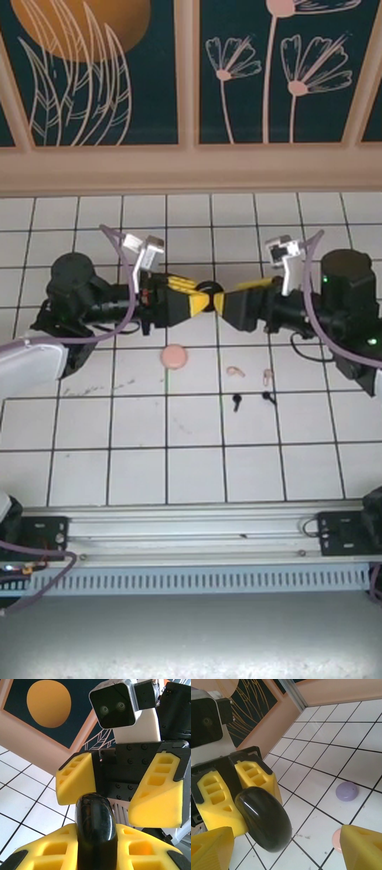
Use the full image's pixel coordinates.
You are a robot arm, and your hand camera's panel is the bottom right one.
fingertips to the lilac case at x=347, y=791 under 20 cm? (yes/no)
no
